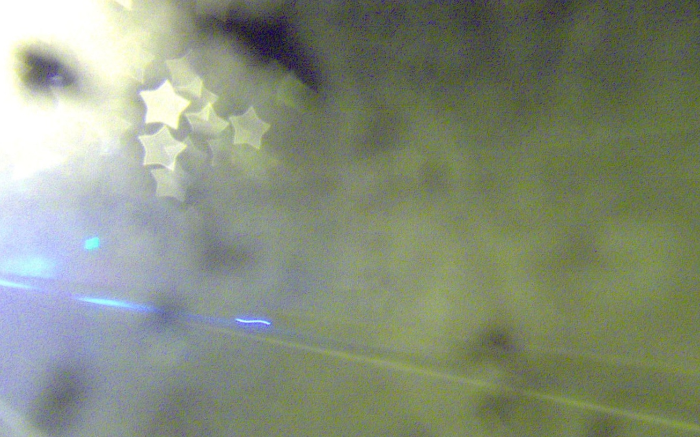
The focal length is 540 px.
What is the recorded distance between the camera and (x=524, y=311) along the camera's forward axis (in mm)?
6748

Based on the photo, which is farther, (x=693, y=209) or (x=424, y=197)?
(x=424, y=197)

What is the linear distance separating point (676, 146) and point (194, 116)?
10188mm

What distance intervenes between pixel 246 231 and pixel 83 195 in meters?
9.85

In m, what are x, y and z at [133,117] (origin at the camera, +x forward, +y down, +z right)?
(14.62, -2.53, -5.55)

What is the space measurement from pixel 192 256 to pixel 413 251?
281 inches

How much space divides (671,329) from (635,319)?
0.37 m

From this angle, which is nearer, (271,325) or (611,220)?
(611,220)

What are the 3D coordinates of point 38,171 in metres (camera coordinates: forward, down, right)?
(21.77, -1.73, -11.70)

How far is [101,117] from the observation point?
1493 centimetres

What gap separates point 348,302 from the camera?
9144 millimetres

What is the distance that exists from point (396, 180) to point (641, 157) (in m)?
3.85

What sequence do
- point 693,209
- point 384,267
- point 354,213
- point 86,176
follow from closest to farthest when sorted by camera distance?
point 693,209, point 384,267, point 354,213, point 86,176

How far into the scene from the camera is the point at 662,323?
5.49m

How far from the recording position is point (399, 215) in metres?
8.54

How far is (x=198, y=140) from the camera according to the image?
13.1 metres

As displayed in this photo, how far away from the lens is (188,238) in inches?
542

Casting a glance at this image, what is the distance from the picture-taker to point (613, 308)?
591cm

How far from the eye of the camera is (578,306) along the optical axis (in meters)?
6.22

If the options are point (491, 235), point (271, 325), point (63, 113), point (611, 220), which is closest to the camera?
point (611, 220)

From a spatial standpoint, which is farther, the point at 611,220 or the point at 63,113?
the point at 63,113

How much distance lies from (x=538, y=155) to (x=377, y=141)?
2.94 meters

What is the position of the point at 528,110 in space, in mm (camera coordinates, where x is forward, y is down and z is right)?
(6784, -1360, 2318)
